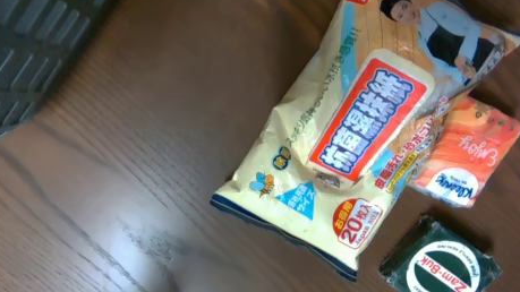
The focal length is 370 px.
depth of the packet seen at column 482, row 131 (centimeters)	26.4
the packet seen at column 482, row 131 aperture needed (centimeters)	4.7
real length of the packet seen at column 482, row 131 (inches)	3.0
